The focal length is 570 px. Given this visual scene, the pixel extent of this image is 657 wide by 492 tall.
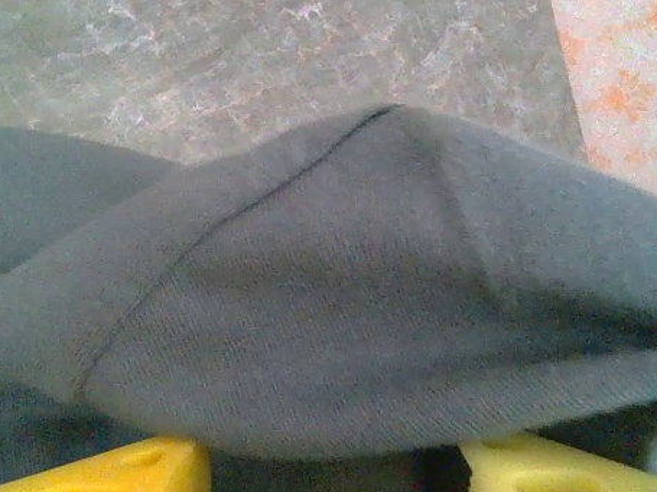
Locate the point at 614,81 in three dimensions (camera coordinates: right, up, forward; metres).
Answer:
(0.326, 0.188, 0.650)

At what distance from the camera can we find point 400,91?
45.5 cm

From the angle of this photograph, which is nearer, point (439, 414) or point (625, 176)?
point (439, 414)

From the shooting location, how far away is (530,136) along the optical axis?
572mm

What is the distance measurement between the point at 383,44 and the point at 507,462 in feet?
1.369

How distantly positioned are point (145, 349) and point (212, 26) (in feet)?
1.026

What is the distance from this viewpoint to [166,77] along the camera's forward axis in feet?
1.072

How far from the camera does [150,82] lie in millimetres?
321

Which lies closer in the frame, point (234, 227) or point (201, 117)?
point (234, 227)

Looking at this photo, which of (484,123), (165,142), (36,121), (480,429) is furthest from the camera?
(484,123)

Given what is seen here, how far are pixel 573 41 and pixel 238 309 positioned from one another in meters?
0.707

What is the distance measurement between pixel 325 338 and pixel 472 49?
49.9 centimetres

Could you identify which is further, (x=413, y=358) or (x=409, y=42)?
(x=409, y=42)

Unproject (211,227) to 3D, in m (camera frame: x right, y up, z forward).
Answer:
(-0.017, 0.003, 0.083)

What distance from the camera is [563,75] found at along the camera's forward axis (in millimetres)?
625

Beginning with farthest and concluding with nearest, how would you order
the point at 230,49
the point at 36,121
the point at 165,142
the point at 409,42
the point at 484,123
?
the point at 484,123 > the point at 409,42 > the point at 230,49 > the point at 165,142 > the point at 36,121

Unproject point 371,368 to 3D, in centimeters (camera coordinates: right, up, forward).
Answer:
(0.6, -1.7, 8.1)

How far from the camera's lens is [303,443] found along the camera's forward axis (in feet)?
0.251

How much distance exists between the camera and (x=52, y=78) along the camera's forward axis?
28.6 centimetres

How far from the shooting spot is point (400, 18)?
461 millimetres

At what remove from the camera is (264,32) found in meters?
0.373

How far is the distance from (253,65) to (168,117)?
7.4 cm

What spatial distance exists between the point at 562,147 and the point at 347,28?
1.009 feet
